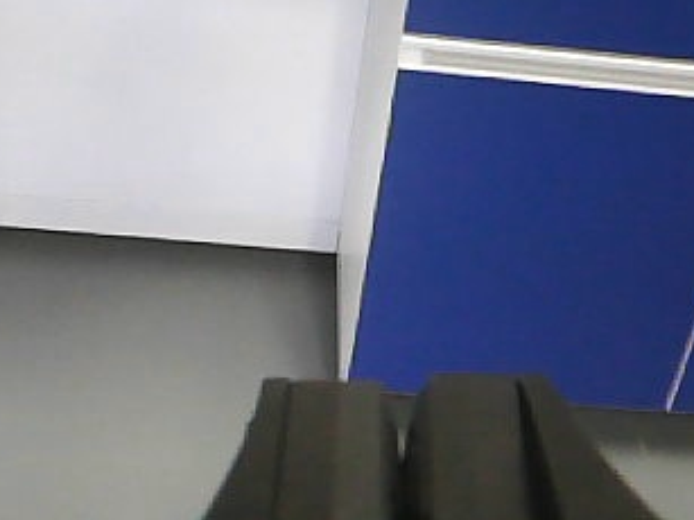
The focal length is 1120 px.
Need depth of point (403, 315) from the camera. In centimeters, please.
124.9 cm.

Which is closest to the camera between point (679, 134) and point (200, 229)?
Point (679, 134).

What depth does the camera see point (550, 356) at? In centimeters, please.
129.6 cm.

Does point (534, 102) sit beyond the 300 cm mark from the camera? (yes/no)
No.

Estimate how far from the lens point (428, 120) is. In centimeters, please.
111.8 cm.

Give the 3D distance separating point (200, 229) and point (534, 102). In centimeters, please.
65.1 cm.

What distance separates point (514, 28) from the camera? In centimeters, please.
106.8 cm.

